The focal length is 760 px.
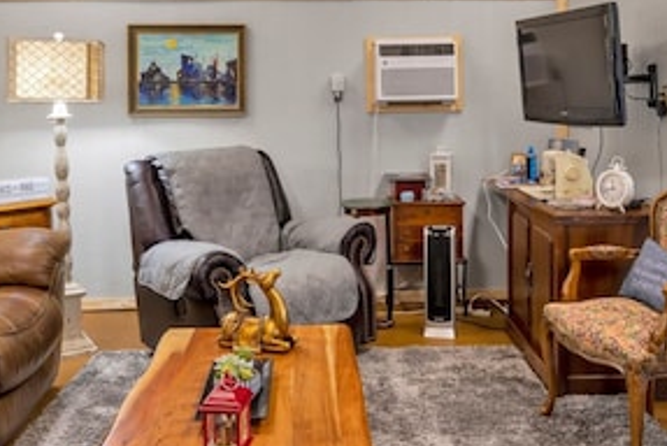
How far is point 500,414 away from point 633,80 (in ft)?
5.27

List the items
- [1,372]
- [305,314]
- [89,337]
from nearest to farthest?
[1,372] → [305,314] → [89,337]

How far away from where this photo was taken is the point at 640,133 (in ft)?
11.7

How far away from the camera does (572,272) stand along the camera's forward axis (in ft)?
9.96

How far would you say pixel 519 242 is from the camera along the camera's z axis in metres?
3.87

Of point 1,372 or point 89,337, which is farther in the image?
point 89,337

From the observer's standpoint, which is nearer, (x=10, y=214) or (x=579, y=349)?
(x=579, y=349)

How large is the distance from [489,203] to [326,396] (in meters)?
2.76

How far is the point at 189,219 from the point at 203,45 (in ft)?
4.14

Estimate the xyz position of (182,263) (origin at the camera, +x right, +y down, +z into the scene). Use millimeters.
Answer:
(-651, 168, 3353)

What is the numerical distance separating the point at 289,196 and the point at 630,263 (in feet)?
7.28

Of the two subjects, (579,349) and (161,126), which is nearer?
(579,349)

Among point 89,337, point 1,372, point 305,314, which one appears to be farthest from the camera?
point 89,337

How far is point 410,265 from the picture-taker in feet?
15.1

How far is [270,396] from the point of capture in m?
2.19

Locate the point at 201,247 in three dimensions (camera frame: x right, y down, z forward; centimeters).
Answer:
(-59, 10, 347)

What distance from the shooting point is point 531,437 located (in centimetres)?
286

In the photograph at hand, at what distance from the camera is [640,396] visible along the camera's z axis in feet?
8.12

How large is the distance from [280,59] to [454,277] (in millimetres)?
1682

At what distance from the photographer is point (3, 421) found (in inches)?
109

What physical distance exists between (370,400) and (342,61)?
2.19 metres

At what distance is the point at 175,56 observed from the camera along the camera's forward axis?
4515 mm

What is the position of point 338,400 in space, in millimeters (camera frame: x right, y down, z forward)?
(16, 485, 2161)
